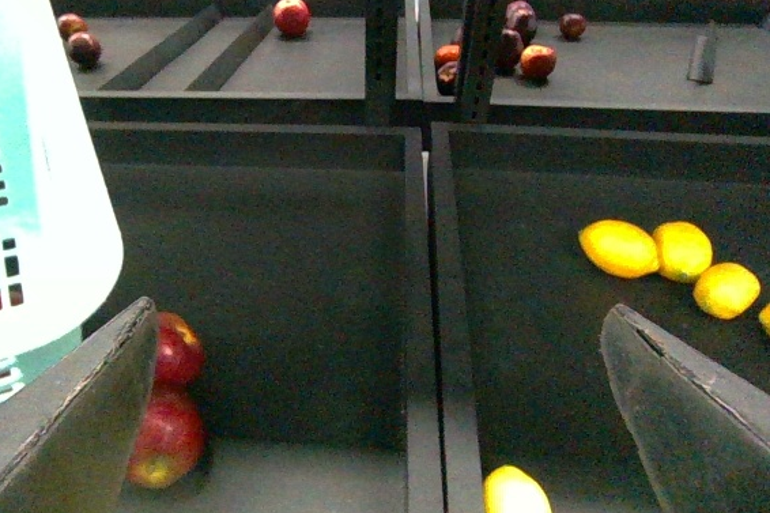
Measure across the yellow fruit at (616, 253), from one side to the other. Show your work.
True span ≈ 7.1 cm
Edges: (610, 273), (628, 222)
Span in the image = √((628 - 610)² + (273 - 222)²) = 54 px
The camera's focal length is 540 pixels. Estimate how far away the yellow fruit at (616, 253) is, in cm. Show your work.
Distance from the camera = focal length · true span / span in the image = 540 · 7.1 / 54 = 71.0 cm
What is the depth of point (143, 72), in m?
1.225
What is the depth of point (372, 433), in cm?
50.5
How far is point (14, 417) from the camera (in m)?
0.069
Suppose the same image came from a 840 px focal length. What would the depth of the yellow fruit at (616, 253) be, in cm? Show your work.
Distance from the camera = focal length · true span / span in the image = 840 · 7.1 / 54 = 110.4 cm
